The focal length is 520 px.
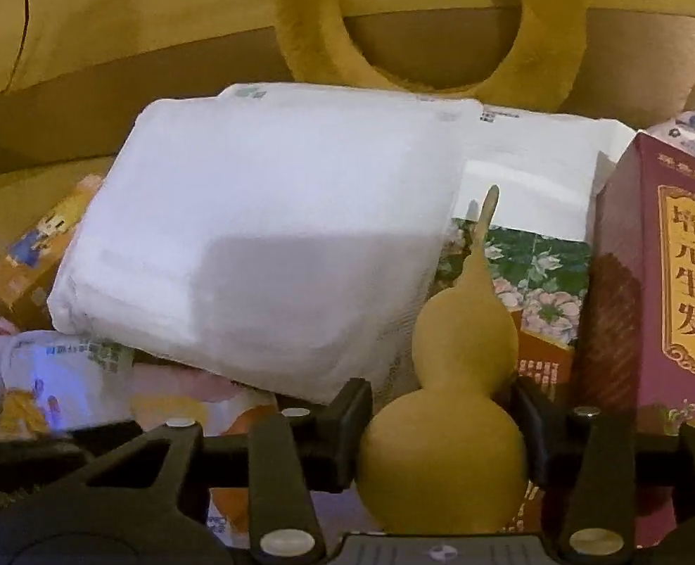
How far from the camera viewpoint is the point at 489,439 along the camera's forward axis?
0.317 ft

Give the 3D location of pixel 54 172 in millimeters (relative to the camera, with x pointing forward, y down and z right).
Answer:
(467, -105, -304)

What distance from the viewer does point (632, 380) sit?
0.123 m

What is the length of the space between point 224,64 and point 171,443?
0.331 m

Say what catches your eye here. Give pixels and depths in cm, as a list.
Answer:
- larger white pack [266,244]: 20.1 cm

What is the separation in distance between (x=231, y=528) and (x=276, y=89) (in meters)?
0.239

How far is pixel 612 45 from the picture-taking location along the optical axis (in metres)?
0.261

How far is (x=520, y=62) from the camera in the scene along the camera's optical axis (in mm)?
258

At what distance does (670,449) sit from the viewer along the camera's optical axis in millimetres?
76

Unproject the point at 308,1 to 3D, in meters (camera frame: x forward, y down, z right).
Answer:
(0.278, -0.164, -0.029)

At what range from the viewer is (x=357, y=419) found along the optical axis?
0.109 m

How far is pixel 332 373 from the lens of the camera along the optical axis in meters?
0.177

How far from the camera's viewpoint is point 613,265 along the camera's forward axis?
163 mm

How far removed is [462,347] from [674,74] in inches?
10.27

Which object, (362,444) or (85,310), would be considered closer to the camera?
(362,444)

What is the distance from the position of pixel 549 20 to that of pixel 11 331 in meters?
0.335

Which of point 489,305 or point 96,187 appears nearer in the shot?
point 489,305

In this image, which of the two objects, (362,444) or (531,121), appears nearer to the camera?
(362,444)
